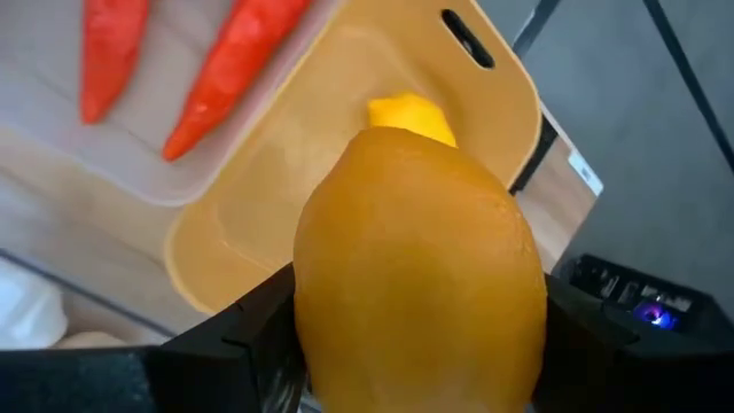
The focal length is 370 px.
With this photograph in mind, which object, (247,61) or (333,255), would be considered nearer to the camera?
(333,255)

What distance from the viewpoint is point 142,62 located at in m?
0.203

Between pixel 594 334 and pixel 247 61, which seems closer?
pixel 594 334

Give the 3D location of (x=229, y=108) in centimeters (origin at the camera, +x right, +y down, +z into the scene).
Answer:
(-8.1, -5.6, 21.0)

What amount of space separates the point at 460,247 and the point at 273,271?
210 millimetres

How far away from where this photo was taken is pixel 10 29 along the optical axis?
0.585 ft

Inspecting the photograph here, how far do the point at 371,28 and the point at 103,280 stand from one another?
8.88 inches

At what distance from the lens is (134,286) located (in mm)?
224

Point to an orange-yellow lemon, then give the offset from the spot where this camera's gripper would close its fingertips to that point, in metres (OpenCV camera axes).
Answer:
[419,275], offset (-0.002, -0.007, -0.043)

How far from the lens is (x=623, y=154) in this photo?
173.7 centimetres

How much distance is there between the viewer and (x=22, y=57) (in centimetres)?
18.2

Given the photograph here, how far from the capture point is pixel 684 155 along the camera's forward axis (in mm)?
1951

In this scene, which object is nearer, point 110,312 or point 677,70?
point 110,312

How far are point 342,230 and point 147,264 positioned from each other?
20.6cm

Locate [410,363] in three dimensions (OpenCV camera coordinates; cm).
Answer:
(0.7, 2.9, 7.0)

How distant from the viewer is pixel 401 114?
23.3 cm

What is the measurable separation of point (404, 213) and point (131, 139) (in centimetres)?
20.4

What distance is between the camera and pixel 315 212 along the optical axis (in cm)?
7.6
